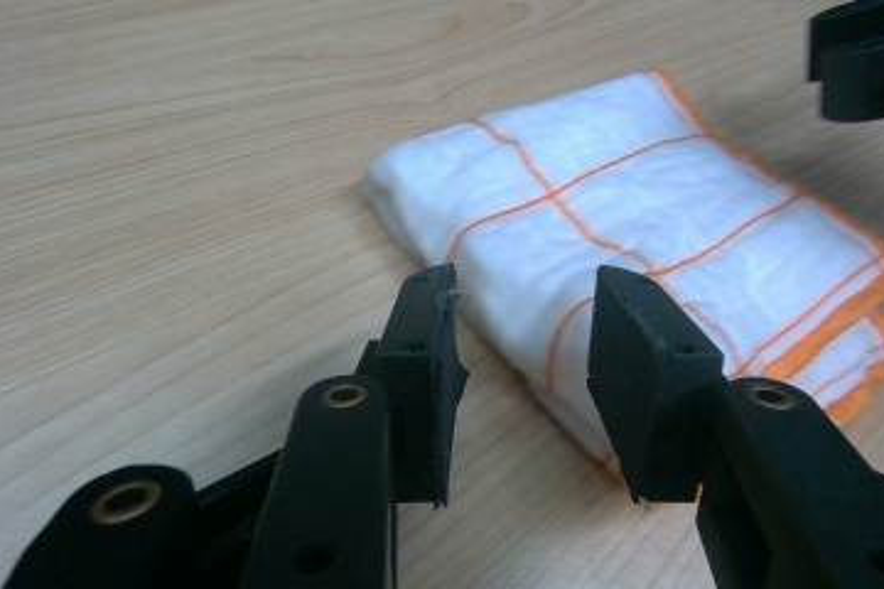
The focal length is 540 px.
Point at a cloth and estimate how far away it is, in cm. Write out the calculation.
Location: (644, 246)
Opposite edges: (435, 133), (850, 422)
Apparent size = sqrt((850 - 435)**2 + (422 - 133)**2) = 506 px
True size ~ 15.4 cm
Distance from the camera = focal length * true size / apparent size = 540 * 15.4 / 506 = 16.4 cm
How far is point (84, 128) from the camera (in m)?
0.167
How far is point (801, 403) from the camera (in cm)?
6.8
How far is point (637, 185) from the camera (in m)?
0.179
